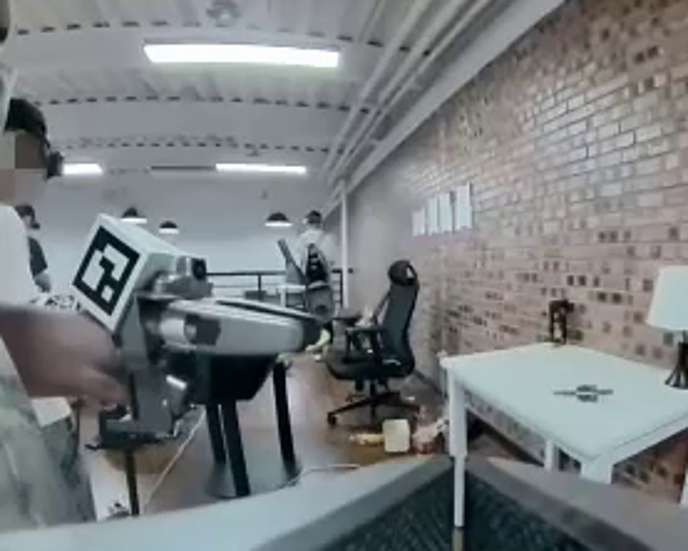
What distance is there between point [237, 105] and point [279, 152], in feet? Answer in a sentence.
=> Taking depth into account, point [237, 105] and point [279, 152] are 2.9 feet apart.
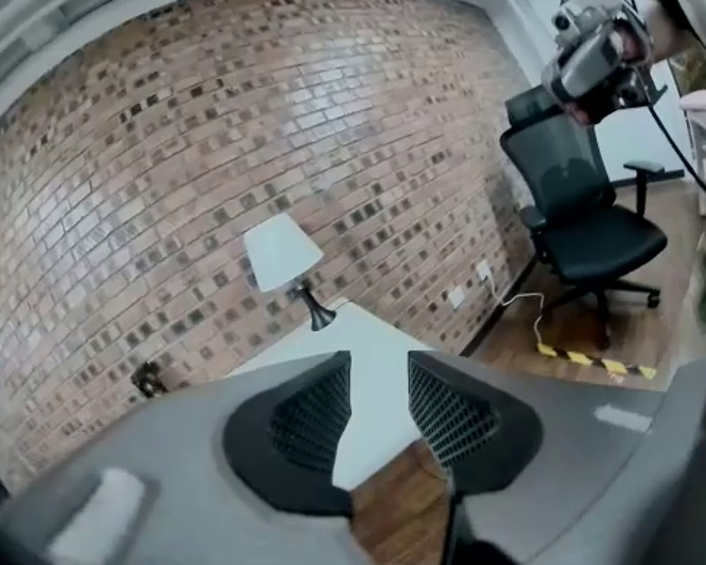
What distance is there between point [506, 339] and point [350, 45], in feet? Answer in a sentence.
=> Taking depth into account, point [506, 339] and point [350, 45] are 5.6 feet apart.
